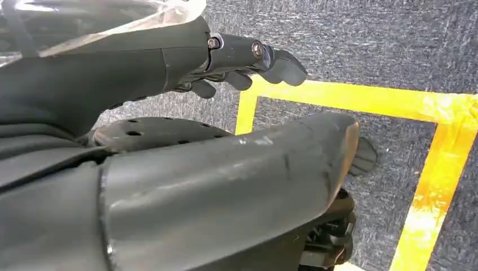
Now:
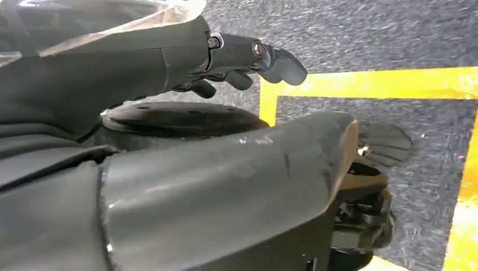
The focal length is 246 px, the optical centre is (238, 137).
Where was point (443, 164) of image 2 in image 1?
[402, 177]
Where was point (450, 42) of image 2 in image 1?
[420, 67]
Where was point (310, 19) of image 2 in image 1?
[297, 24]
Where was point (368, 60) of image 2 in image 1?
[347, 73]
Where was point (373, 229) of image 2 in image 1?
[337, 249]
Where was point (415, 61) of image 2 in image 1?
[389, 81]
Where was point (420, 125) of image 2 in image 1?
[386, 140]
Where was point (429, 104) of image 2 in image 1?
[396, 121]
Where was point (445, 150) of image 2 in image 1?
[405, 165]
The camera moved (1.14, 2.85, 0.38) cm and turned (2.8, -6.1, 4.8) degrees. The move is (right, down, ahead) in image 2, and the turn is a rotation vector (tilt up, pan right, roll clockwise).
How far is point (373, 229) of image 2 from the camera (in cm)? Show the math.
Match in image 1: (337, 249)
Lens distortion: small
Corrected for the turn = (337, 249) rotated by (-2.8, 6.1, -4.8) degrees = (382, 260)
Shift in y = 260 - 229 = 31 px
Pixels from centre = 260 - 137 = 123 px
Depth = (focal length × move down - pixels from centre × move ahead) / shift = (246 × 2.85 - 123 × 0.38) / 31 = (701.1 - 46.74) / 31 = 654.36 / 31 = 21.1 cm
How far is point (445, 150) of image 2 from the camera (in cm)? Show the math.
Match in image 1: (405, 165)
Lens distortion: small
Corrected for the turn = (405, 165) rotated by (-2.8, 6.1, -4.8) degrees = (450, 164)
Shift in y = 164 - 150 = 14 px
Pixels from centre = 164 - 137 = 27 px
Depth = (focal length × move down - pixels from centre × move ahead) / shift = (246 × 2.85 - 27 × 0.38) / 14 = (701.1 - 10.26) / 14 = 690.84 / 14 = 49.3 cm
